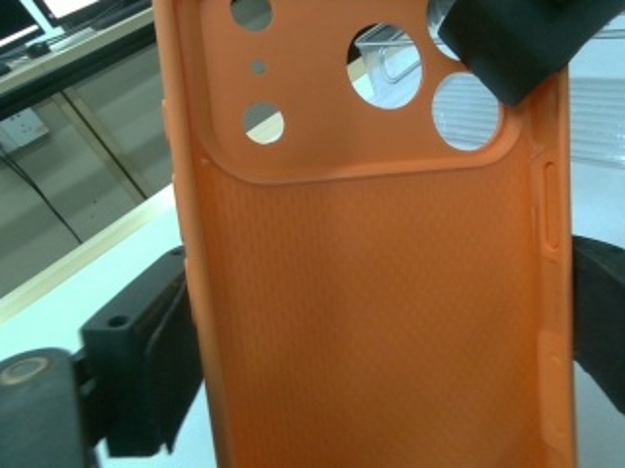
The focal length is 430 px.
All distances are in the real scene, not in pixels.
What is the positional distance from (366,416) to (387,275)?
0.029 meters

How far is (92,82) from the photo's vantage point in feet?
4.235

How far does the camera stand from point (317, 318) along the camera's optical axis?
8.5 cm

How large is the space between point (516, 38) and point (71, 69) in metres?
1.423

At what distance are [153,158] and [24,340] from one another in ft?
4.065

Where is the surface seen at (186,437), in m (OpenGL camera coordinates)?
(-0.057, -0.093, -0.197)

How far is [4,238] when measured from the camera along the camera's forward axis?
1258mm

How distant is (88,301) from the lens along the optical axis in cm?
31.7

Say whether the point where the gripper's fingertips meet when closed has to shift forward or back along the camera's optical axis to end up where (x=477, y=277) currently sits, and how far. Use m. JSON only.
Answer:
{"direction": "back", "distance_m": 0.027}

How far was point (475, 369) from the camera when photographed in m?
0.084

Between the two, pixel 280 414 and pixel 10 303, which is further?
pixel 10 303

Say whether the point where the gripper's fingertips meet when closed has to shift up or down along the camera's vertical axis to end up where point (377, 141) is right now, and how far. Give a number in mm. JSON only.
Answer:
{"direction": "up", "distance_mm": 27}

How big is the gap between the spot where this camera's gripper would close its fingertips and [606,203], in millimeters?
158

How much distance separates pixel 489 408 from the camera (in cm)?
8.4

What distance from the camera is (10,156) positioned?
3.983 ft

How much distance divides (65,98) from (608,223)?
4.633 ft

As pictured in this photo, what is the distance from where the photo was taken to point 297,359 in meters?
0.085

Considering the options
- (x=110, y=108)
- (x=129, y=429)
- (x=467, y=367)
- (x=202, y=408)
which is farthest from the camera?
(x=110, y=108)

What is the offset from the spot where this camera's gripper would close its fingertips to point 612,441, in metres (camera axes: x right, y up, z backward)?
(0.078, -0.060, -0.017)

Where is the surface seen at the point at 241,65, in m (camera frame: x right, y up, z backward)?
(-0.014, 0.033, -0.084)

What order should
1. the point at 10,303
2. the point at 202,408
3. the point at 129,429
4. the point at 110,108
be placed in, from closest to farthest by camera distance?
the point at 129,429, the point at 202,408, the point at 10,303, the point at 110,108

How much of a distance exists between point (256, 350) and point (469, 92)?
31.9 centimetres

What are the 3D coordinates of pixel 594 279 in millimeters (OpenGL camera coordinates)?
(50, -8, -71)

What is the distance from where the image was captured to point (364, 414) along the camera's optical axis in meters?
0.085

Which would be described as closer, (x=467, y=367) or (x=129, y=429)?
(x=129, y=429)

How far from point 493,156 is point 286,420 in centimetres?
6.9

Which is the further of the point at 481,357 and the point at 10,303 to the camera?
the point at 10,303
